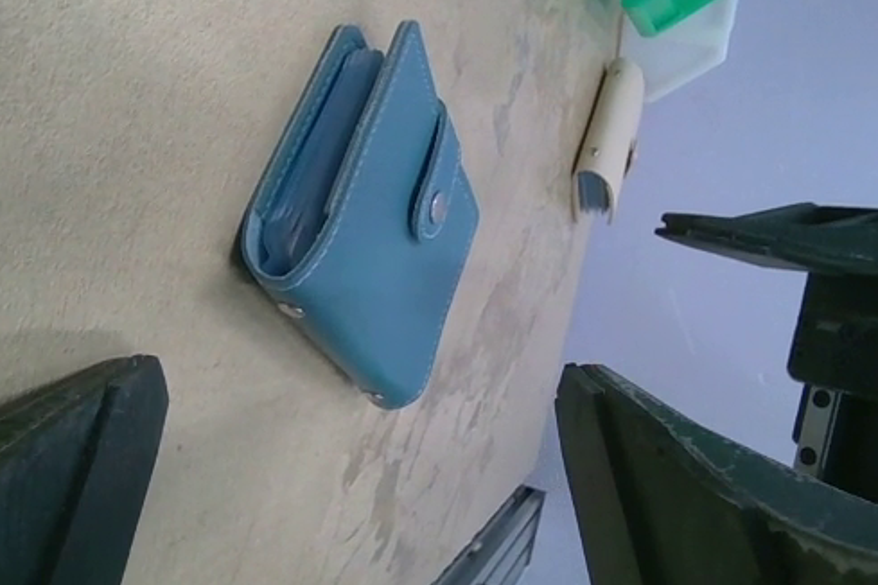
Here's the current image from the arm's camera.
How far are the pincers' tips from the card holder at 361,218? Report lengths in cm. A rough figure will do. 5
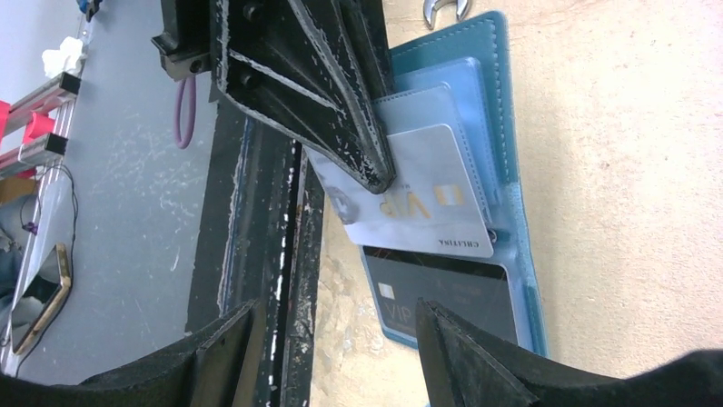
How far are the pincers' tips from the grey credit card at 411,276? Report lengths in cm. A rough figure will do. 7
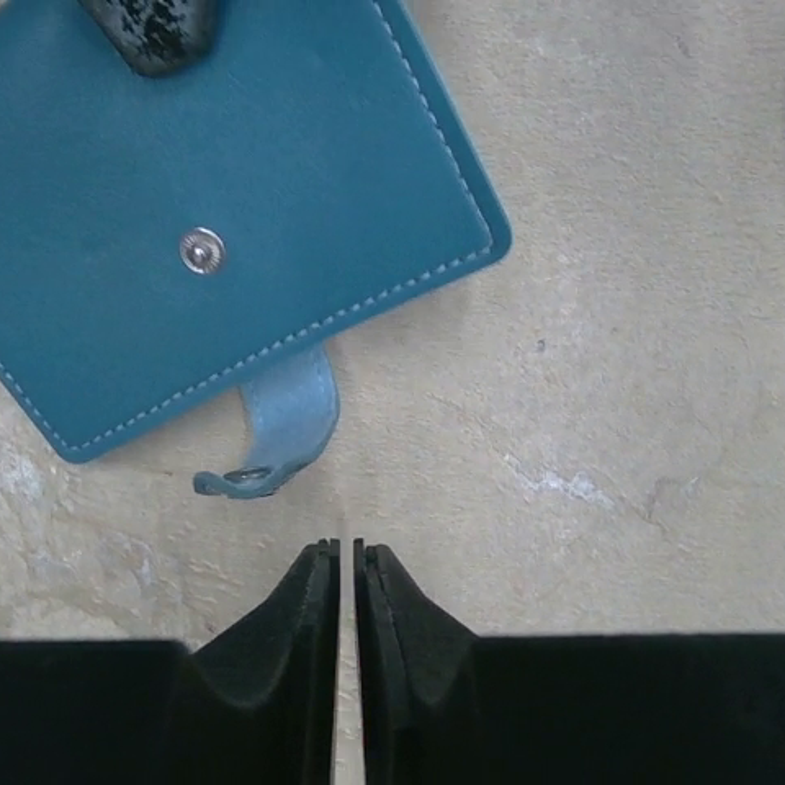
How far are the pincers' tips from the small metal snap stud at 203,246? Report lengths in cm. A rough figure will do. 7
